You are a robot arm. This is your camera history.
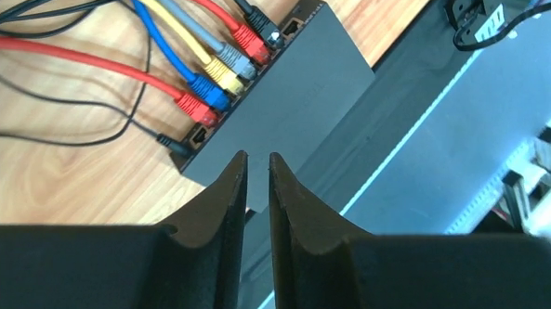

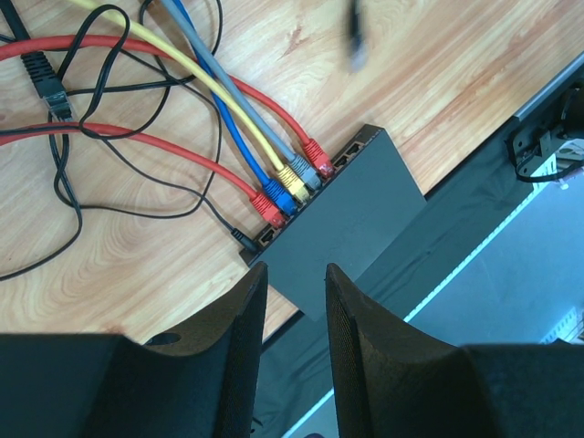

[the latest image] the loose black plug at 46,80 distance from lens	7.7 in
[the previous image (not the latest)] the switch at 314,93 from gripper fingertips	5.9 in
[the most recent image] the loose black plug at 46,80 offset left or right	5.5 in left
